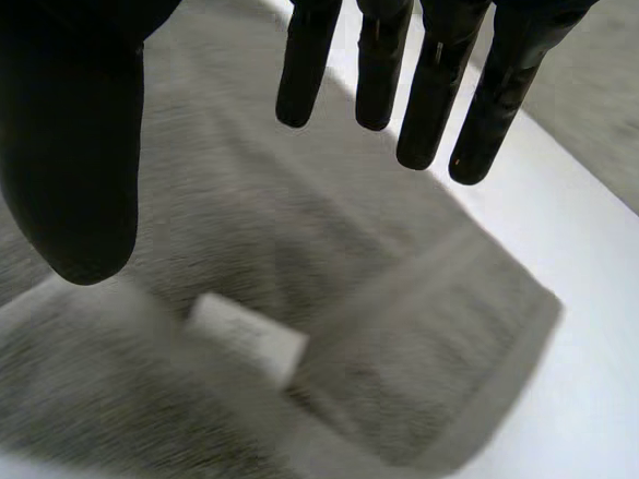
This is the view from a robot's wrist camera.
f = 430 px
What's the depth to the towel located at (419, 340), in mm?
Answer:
The depth is 261 mm.
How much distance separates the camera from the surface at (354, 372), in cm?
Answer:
The surface at (354, 372) sits about 22.5 cm away.
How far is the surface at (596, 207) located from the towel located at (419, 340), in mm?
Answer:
Best guess: 435 mm.
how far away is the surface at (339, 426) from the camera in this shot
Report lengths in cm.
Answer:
20.3 cm from the camera.
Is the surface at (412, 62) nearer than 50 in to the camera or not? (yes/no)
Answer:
yes
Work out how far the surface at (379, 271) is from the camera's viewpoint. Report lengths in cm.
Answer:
28.1 cm.
